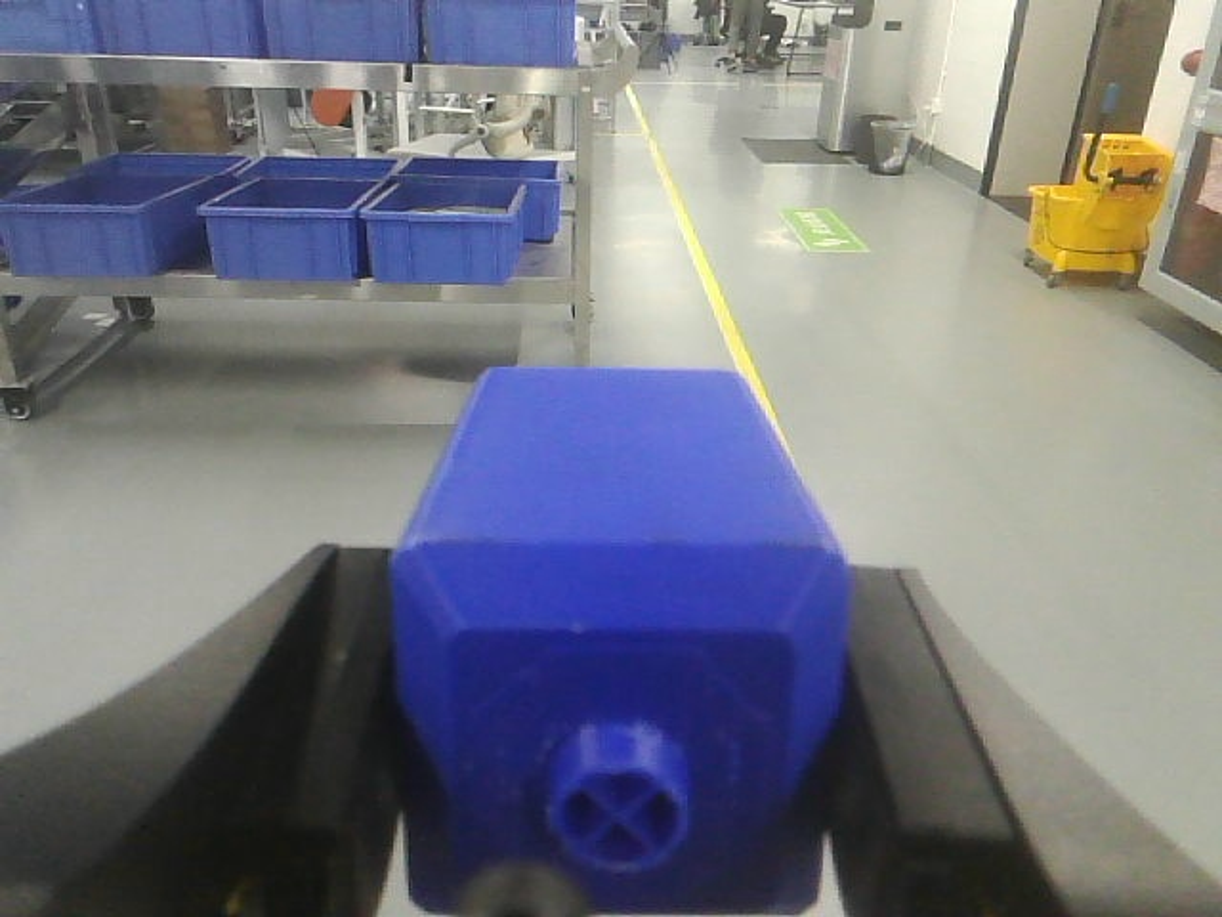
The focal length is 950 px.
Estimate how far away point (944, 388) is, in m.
2.664
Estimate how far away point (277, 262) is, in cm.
229.3
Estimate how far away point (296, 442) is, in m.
2.278
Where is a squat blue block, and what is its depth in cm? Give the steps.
Location: (613, 499)
Endpoints: (394, 639), (846, 639)
Span in the image = 846 - 394 = 452 px
True span ≈ 4.2 cm
Depth = focal length · true span / span in the image = 950 · 4.2 / 452 = 8.8 cm
